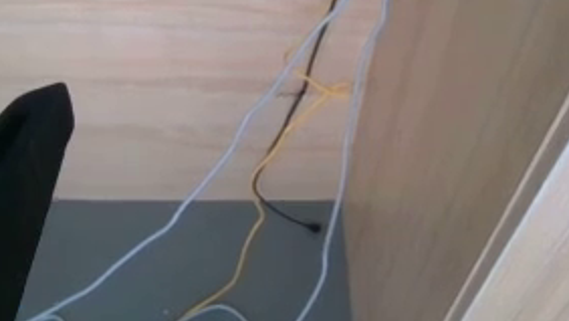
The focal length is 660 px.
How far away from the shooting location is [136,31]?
1043 mm

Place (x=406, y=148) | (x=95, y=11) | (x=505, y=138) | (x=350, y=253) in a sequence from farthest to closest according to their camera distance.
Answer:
(x=350, y=253)
(x=95, y=11)
(x=406, y=148)
(x=505, y=138)

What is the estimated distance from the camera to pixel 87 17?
1.021 metres

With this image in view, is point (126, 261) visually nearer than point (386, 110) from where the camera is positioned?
No

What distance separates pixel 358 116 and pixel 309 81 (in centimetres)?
11.9

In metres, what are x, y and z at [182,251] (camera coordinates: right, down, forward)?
(-0.195, 0.176, 1.311)

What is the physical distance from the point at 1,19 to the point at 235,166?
0.495 metres

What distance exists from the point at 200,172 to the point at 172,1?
0.412 meters

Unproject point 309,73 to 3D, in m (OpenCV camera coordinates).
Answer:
(0.044, -0.144, 1.107)

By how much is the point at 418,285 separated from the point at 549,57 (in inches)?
15.36

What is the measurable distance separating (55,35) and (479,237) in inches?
29.15

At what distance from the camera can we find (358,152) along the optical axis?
3.901 feet

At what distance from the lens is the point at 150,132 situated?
4.016 feet

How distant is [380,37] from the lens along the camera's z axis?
101.7cm

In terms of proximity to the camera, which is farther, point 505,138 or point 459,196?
point 459,196

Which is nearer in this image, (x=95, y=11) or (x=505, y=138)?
(x=505, y=138)

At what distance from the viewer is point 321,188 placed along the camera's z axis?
135.7cm

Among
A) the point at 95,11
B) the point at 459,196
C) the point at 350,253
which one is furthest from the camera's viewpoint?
the point at 350,253

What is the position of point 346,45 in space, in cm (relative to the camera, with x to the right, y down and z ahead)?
(10.0, -18.2, 105.4)

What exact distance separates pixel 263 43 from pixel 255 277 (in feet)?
1.526

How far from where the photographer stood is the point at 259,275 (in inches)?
50.63

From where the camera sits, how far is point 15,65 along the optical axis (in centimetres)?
109.6

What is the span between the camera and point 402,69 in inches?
35.19
